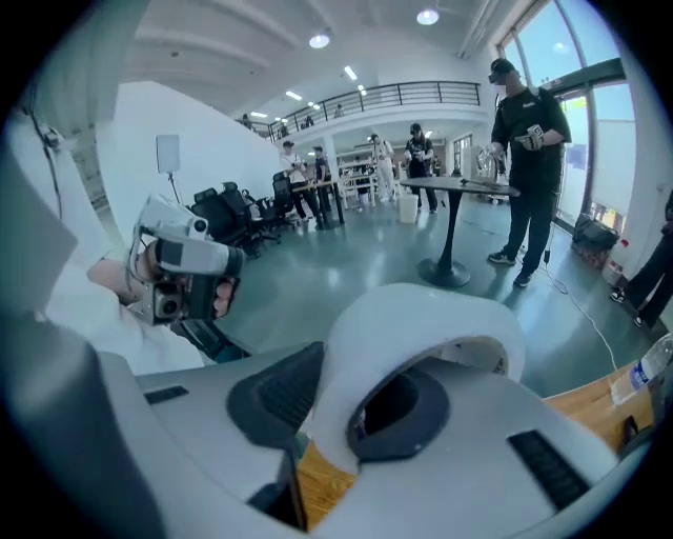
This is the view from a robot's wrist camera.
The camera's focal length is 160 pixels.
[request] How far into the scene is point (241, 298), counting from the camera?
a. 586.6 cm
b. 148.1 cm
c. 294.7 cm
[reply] b
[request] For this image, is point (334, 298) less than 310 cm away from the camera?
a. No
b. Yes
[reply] b
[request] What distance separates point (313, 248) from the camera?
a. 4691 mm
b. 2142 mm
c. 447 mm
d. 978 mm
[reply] b
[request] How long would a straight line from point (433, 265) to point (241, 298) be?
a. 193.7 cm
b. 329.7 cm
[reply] a
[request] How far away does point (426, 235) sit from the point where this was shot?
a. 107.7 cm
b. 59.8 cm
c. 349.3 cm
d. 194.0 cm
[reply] d
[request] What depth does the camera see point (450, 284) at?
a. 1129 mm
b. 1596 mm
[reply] a
